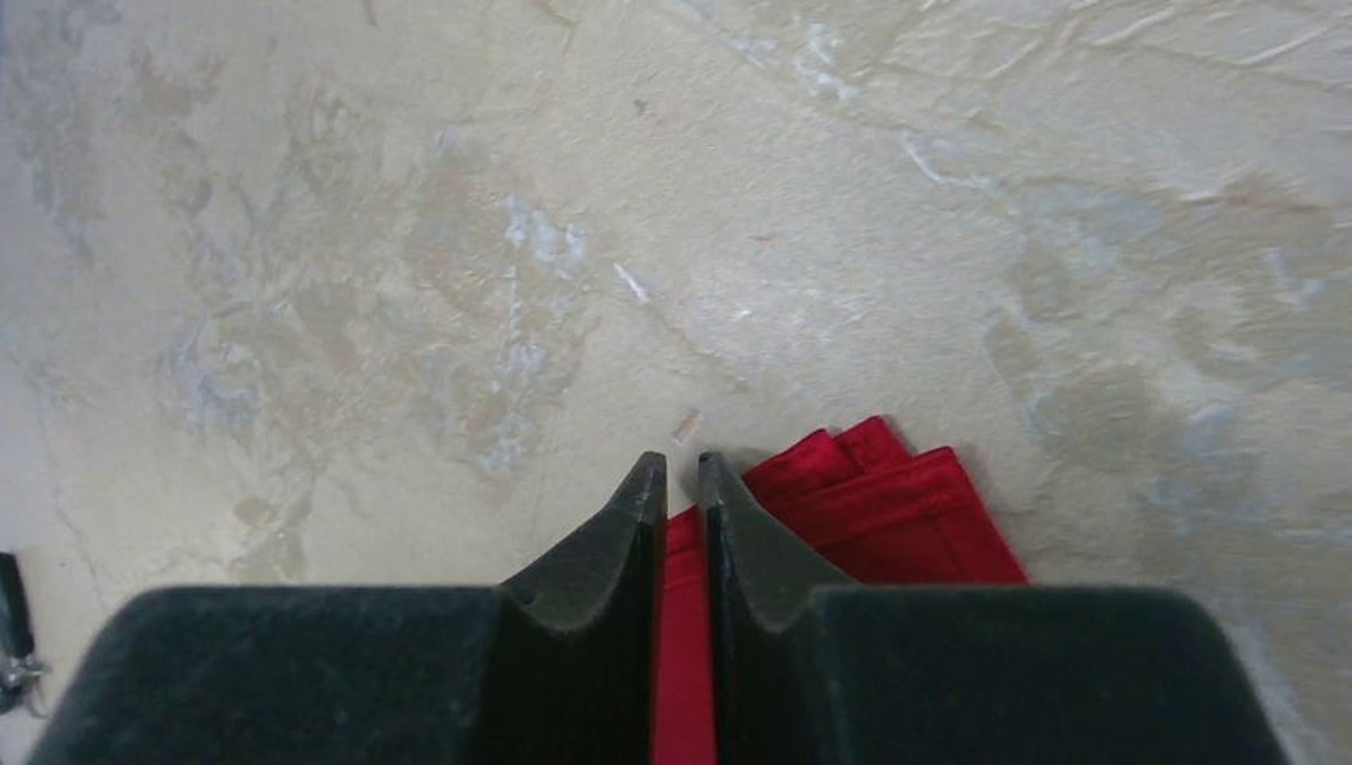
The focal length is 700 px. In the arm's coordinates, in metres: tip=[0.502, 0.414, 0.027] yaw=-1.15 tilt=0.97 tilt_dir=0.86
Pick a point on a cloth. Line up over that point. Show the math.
Cloth: at (880, 506)
Where the gripper would land: (697, 460)
Gap right in the picture ~ 0.041 m
Gap up in the picture ~ -0.005 m
Picture right, in the arm's axes = (cos(yaw), sin(yaw)) = (cos(-1.15), sin(-1.15)) = (0.408, -0.913)
Picture up, in the arm's axes = (-sin(yaw), cos(yaw)) = (0.913, 0.408)
Move = gap right * picture right + gap up * picture up = 0.041 * (0.408, -0.913) + (-0.005) * (0.913, 0.408) = (0.012, -0.039) m
New position = tip + move = (0.502, 0.414) + (0.012, -0.039) = (0.514, 0.375) m
Distance to move = sqrt(0.012**2 + (-0.039)**2) = 0.041 m
Already lined up (within 0.02 m)? 0.041 >= 0.02, so no
